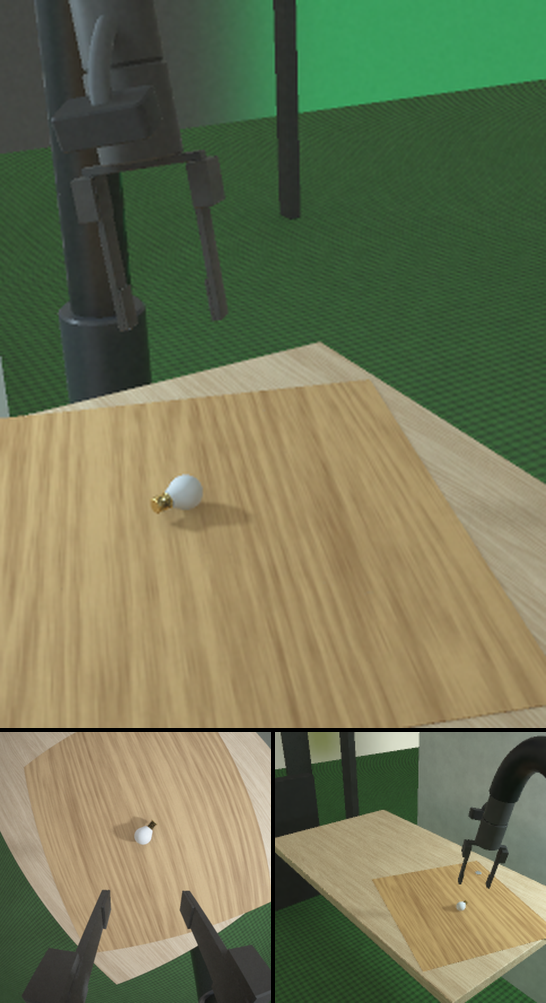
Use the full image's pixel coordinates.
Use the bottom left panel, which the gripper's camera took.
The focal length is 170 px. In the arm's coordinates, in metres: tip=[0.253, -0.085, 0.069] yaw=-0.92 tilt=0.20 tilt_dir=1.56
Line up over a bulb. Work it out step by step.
Bulb: at (144, 833)
Spot straight below the gripper: (153, 873)
Error right in the picture ~ -0.013 m
Error up in the picture ~ 0.062 m
Picture right, in the arm's axes = (cos(yaw), sin(yaw)) = (cos(-0.92), sin(-0.92)) = (0.606, -0.796)
Picture up, in the arm's axes = (-sin(yaw), cos(yaw)) = (0.796, 0.606)
Move = error right * picture right + error up * picture up = -0.013 * (0.606, -0.796) + 0.062 * (0.796, 0.606) = (0.041, 0.048) m
Target = tip + move = (0.253, -0.085) + (0.041, 0.048) = (0.294, -0.037) m
Distance to move = sqrt(0.041**2 + 0.048**2) = 0.063 m
Already lined up (within 0.02 m)? 0.063 >= 0.02, so no
